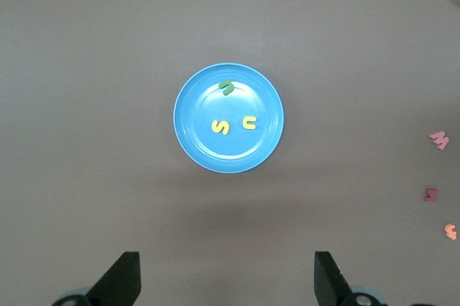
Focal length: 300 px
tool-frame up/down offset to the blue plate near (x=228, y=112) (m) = up by 0.09
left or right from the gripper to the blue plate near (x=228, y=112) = left
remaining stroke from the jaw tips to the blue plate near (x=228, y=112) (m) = 0.39
